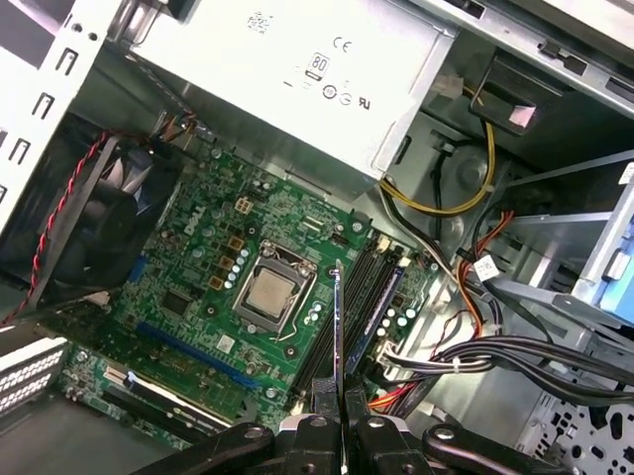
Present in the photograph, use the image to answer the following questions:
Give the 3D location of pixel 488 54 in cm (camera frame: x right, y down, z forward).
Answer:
(8.9, -9.5, 19.9)

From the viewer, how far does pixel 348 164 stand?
0.612 feet

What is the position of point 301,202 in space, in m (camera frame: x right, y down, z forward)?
(-0.011, -0.033, 0.326)

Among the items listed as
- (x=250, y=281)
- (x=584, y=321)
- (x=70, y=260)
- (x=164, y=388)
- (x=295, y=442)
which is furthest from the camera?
(x=250, y=281)

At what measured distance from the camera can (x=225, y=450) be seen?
95 mm

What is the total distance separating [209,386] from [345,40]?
0.793 ft

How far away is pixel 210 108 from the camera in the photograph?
22.1 cm

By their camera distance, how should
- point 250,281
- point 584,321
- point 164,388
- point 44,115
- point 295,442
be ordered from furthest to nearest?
point 250,281, point 164,388, point 584,321, point 44,115, point 295,442

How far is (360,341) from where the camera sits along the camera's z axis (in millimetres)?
310

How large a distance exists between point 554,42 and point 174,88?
0.192 m

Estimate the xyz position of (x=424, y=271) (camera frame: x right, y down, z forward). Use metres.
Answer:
(0.091, 0.025, 0.328)

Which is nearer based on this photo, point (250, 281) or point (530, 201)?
point (530, 201)

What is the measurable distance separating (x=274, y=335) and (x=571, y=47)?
0.887 feet

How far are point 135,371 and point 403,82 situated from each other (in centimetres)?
23.6

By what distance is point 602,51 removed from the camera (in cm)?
17.3

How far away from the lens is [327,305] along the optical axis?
0.328m

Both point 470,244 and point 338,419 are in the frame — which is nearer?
point 338,419

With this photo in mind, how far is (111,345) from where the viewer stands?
27.1 cm

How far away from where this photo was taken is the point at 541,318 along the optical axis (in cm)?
28.7

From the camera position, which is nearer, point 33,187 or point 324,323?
point 33,187

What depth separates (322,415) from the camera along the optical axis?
11.9cm

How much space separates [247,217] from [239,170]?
0.039 metres

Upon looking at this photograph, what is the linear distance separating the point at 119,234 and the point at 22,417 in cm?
17.6
